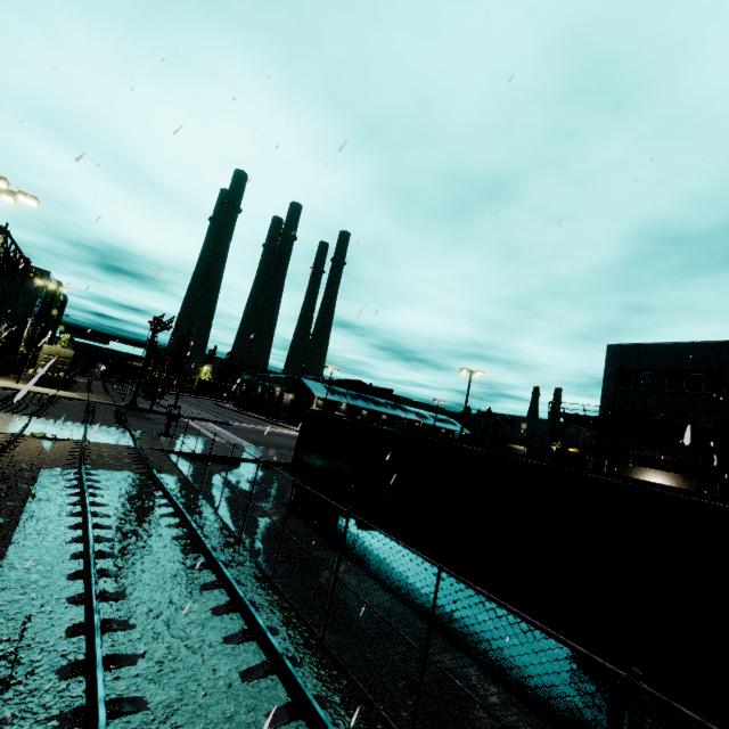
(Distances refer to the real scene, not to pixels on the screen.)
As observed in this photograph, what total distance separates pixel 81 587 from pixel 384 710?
198 inches

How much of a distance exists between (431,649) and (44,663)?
6106 millimetres

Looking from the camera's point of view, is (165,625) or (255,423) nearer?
(165,625)

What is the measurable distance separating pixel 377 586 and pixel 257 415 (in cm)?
6402

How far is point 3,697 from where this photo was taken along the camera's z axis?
152 inches

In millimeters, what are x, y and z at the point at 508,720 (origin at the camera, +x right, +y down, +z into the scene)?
(2236, 5524, 5656)

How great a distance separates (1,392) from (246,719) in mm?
35498

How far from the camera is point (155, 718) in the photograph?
3936 millimetres

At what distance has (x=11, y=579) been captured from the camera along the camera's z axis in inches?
231

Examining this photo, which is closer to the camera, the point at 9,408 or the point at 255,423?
the point at 9,408

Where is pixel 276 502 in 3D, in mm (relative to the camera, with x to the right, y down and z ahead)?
(-3595, 5636, 14844)

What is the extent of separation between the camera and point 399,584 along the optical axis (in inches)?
380

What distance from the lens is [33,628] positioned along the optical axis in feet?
16.0

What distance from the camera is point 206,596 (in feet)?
20.9

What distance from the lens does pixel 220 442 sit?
24719 millimetres

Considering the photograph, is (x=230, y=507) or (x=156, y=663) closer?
(x=156, y=663)

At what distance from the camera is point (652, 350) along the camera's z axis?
31016 mm

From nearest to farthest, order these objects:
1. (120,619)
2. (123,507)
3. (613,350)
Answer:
1. (120,619)
2. (123,507)
3. (613,350)

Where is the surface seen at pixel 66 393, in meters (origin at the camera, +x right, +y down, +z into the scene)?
(-28.42, 2.77, 34.78)

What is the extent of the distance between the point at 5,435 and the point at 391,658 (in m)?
17.3

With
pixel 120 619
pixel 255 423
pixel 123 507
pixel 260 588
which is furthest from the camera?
pixel 255 423

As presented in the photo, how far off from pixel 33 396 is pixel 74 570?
3050 centimetres

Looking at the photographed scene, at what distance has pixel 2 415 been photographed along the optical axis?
1823cm
